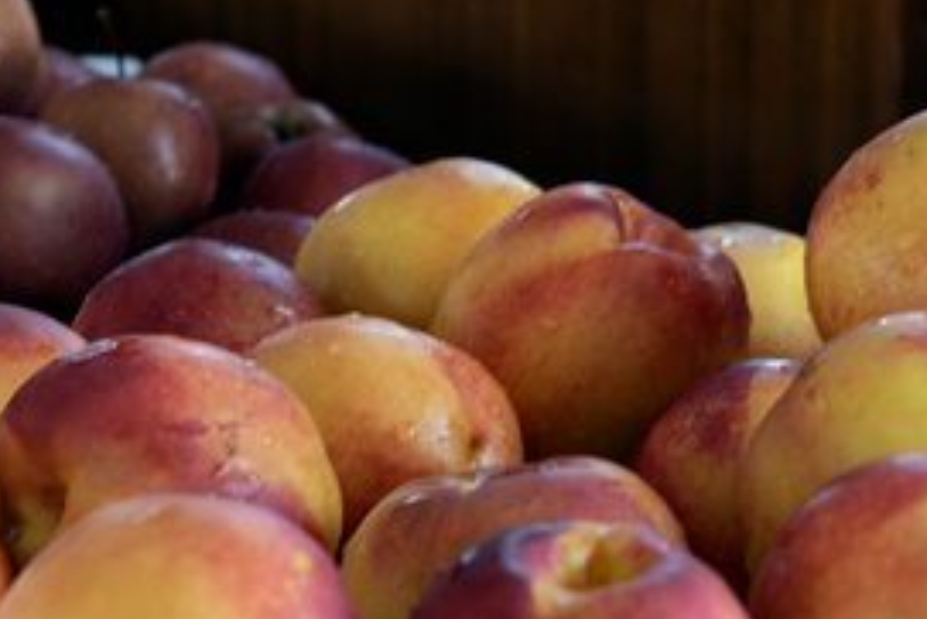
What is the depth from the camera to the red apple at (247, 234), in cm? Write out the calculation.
Edges: (192, 231), (295, 265)
True size parallel to the image plane ≈ 4.3 cm
Size in pixels = √((295 - 192)² + (265 - 231)²) = 108 px
Focal length ≈ 2440 px
Depth = focal length · true size / size in pixels = 2440 · 4.3 / 108 = 97.1 cm
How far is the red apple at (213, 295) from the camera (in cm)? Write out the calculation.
Edges: (90, 292), (323, 314)
True size parallel to the image plane ≈ 7.7 cm
Size in pixels = √((323 - 90)² + (314 - 292)²) = 234 px
Depth = focal length · true size / size in pixels = 2440 · 7.7 / 234 = 80.3 cm
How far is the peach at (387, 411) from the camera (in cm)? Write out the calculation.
Edges: (251, 354), (521, 458)
True size parallel to the image plane ≈ 8.3 cm
Size in pixels = √((521 - 251)² + (458 - 354)²) = 289 px
Depth = focal length · true size / size in pixels = 2440 · 8.3 / 289 = 70.1 cm
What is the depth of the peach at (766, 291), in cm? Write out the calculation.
Edges: (741, 222), (802, 362)
True size parallel to the image plane ≈ 5.0 cm
Size in pixels = √((802 - 741)² + (362 - 222)²) = 153 px
Depth = focal length · true size / size in pixels = 2440 · 5.0 / 153 = 79.7 cm
